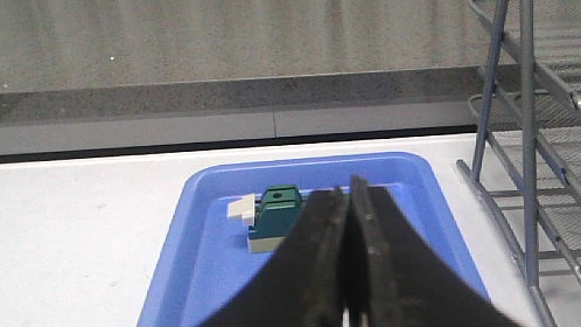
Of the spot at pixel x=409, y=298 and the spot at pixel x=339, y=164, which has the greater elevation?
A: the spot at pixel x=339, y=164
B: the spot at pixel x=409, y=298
B: the spot at pixel x=409, y=298
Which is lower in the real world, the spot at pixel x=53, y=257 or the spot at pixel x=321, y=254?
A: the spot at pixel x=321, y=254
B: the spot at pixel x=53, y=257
B: the spot at pixel x=53, y=257
